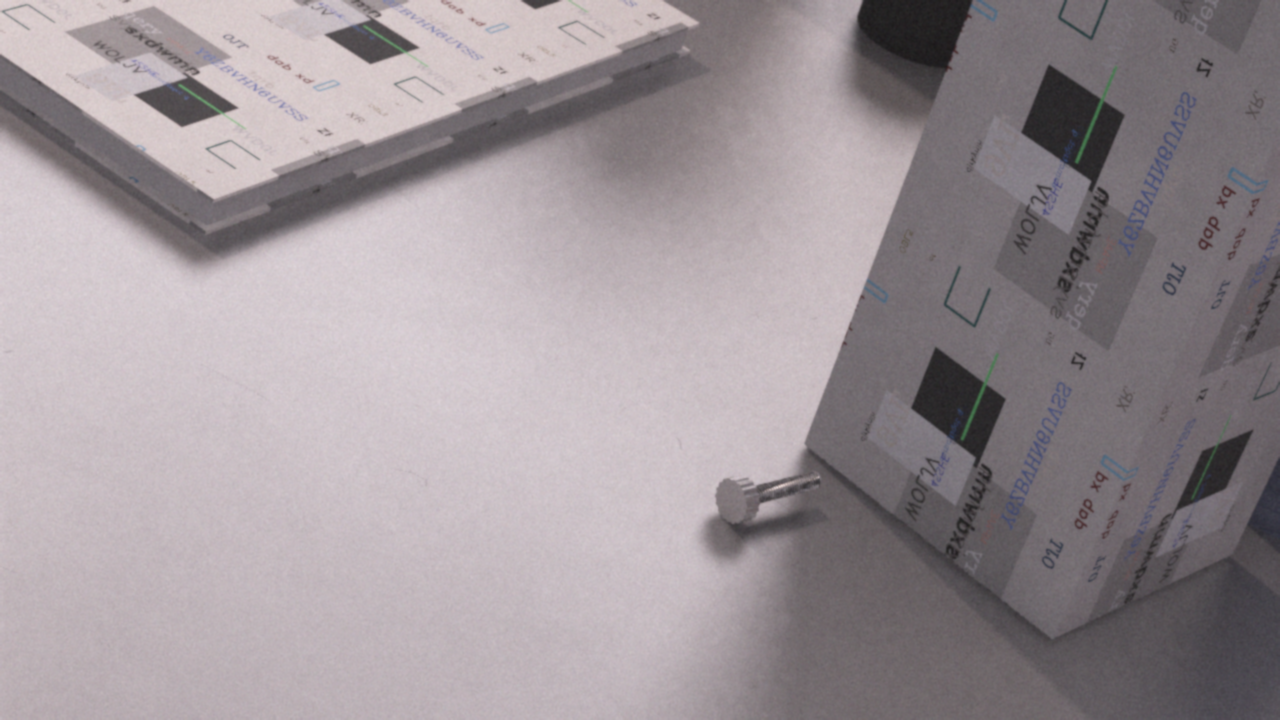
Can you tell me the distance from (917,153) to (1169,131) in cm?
6.1

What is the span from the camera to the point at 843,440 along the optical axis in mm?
669

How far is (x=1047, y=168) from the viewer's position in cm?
61.8

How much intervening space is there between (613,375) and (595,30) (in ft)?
0.478

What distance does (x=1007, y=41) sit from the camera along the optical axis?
61.8cm

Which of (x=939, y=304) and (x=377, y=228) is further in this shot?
(x=377, y=228)

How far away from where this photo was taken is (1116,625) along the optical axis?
0.655 metres

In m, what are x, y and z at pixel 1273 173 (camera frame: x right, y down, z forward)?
(0.119, -0.035, 0.588)

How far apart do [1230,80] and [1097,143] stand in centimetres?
3.3

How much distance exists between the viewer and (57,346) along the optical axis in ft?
2.065

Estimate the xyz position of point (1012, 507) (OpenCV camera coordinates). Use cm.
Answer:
(7.6, 3.0, 64.2)

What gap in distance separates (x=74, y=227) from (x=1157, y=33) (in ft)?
0.764

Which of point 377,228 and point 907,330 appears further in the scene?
point 377,228

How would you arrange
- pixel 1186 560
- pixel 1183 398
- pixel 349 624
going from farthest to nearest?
pixel 1186 560 > pixel 1183 398 > pixel 349 624

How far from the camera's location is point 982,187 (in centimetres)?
62.9

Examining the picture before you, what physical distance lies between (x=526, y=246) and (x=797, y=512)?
4.00 inches

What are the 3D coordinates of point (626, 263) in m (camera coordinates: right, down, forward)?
(-0.003, -0.022, 0.722)

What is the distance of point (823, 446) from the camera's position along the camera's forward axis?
67.4 centimetres

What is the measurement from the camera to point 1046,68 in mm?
613

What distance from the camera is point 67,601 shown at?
56.4cm

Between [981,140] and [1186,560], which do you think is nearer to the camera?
[981,140]

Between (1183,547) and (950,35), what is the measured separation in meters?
0.230

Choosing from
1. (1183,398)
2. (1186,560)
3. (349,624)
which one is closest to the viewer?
(349,624)
